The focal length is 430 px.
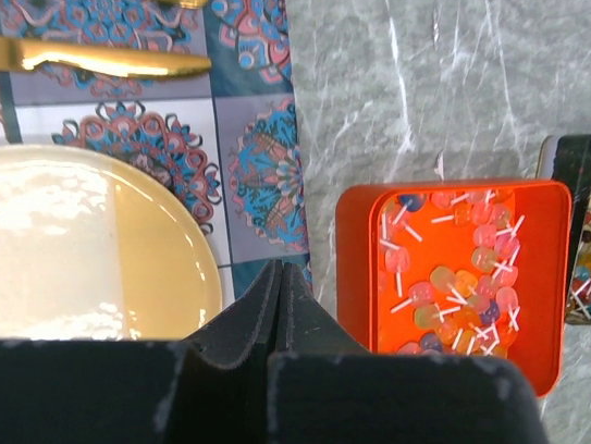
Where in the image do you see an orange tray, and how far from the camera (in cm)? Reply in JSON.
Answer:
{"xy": [358, 274], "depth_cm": 30.3}

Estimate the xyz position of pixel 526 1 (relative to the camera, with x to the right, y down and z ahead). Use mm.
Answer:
(204, -195, 370)

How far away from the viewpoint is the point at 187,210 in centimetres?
28.9

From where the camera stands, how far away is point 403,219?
13.45 inches

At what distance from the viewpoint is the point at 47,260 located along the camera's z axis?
0.257 meters

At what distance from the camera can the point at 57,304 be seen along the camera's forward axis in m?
0.262

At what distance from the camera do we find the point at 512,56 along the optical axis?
37.1 centimetres

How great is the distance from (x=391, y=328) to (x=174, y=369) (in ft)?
1.121

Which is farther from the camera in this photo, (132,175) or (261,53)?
(261,53)

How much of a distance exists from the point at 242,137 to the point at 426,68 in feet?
0.539

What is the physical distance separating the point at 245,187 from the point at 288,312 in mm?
211

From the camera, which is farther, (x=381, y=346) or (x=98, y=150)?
(x=381, y=346)

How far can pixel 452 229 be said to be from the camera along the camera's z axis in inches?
14.35

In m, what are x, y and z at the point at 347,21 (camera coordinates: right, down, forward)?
(0.039, -0.149, 0.314)

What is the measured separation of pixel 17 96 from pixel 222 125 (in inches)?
4.71

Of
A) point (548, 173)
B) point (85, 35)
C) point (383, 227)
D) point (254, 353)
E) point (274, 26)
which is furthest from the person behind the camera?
point (548, 173)

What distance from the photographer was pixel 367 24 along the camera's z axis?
0.320 metres

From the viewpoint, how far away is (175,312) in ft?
0.943
